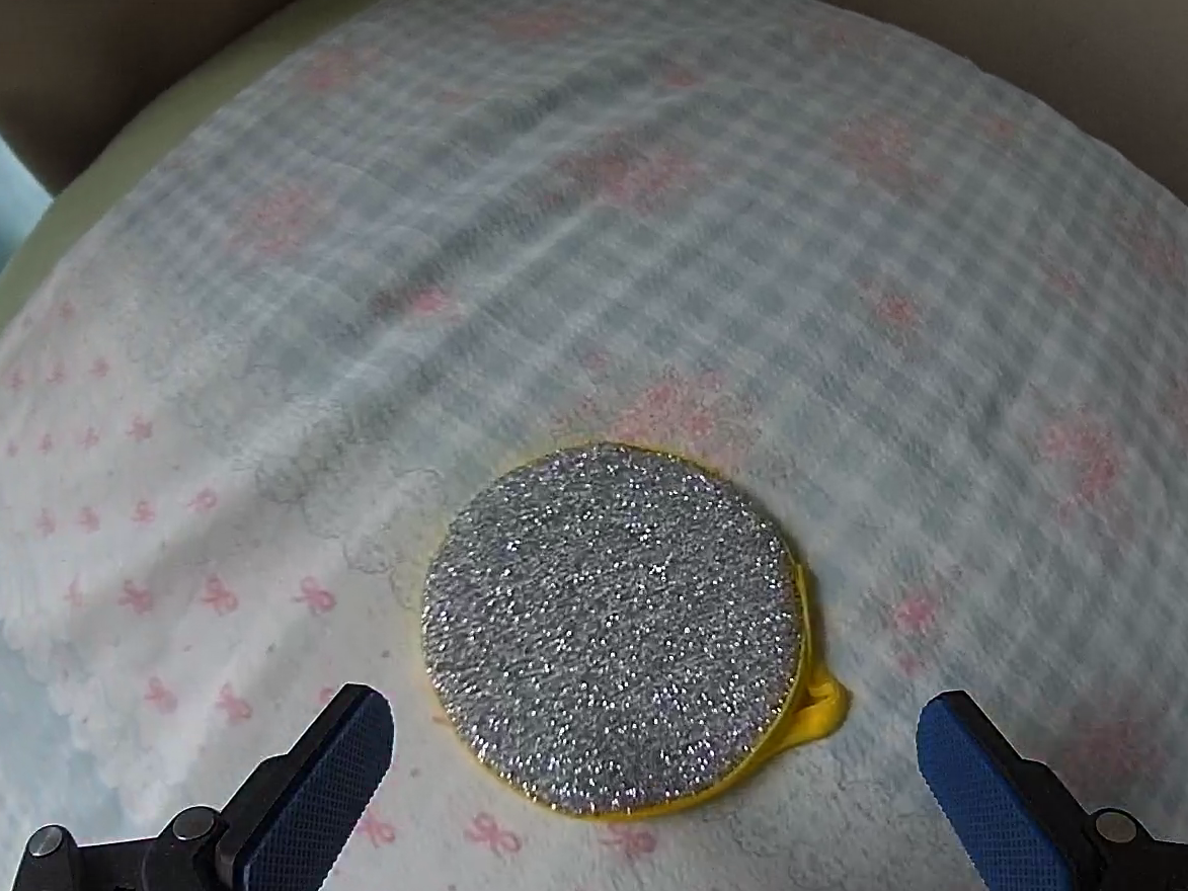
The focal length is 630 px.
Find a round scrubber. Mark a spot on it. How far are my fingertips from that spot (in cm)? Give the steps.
Where the fingertips would meet: pixel (655, 684), depth ≈ 13.1 cm
Round scrubber: pixel (615, 615), depth ≈ 19.5 cm
Forward = object depth − fingertip depth = 19.5 − 13.1 = 6.4 cm
Right of the fingertips ≈ -1.3 cm
Down from the fingertips ≈ -0.5 cm
Total distance = √(forward² + right² + down²) = √(6.4² + (-1.3)² + (-0.5)²) = 6.5 cm
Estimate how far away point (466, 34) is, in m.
0.33
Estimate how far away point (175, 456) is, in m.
0.23
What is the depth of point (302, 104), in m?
0.31
